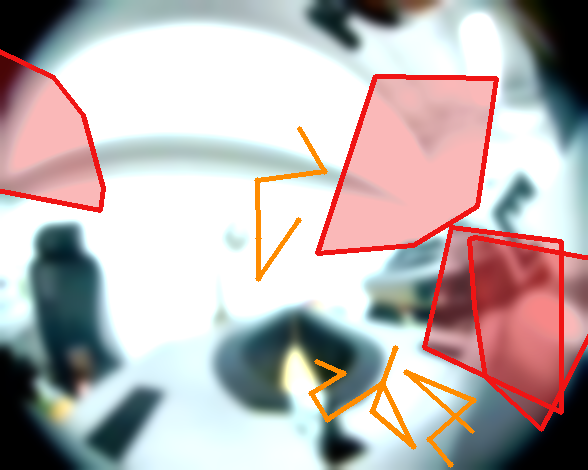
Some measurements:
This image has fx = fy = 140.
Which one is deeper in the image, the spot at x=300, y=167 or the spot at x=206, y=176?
spot at x=300, y=167
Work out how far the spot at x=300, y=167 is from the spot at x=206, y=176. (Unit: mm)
543
